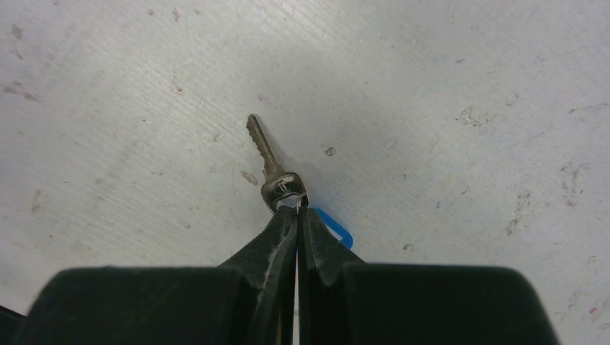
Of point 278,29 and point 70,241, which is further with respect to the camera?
point 70,241

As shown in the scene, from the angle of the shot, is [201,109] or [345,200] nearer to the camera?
[201,109]

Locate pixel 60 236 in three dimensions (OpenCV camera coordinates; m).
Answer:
(-0.135, 0.036, 0.172)

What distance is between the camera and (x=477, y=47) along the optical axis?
151 millimetres

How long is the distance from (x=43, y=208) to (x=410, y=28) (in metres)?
0.21

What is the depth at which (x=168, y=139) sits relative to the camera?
6.20 inches

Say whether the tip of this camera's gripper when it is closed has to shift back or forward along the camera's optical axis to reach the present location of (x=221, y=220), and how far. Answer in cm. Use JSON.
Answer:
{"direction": "forward", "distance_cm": 2.5}

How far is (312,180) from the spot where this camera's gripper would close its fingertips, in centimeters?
2.6

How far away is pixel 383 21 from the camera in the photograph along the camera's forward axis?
0.14m

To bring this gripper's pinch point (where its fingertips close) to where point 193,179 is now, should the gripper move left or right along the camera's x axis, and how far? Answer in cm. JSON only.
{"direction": "left", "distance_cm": 5.5}

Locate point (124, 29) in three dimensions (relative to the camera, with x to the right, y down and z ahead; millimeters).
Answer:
(-80, -64, 139)

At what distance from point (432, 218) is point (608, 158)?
4.11 inches

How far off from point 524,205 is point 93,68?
242 mm

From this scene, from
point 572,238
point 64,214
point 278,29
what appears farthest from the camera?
point 572,238

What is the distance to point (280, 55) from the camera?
147 millimetres

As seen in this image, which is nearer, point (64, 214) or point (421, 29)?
point (421, 29)

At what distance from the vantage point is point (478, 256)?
0.19m

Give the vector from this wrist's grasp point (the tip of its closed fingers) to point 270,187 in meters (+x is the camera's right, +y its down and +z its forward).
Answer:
(-0.014, -0.010, 0.011)

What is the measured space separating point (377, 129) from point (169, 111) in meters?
0.10

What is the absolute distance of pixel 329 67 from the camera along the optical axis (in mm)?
150

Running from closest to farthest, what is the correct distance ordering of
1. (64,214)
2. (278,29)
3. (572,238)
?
(278,29), (64,214), (572,238)

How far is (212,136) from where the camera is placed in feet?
0.52

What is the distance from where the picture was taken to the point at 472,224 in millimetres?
186

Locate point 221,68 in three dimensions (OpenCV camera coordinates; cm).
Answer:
(-3.8, -4.9, 14.7)

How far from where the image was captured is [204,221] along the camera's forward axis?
6.86 inches

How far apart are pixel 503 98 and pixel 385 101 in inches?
2.46
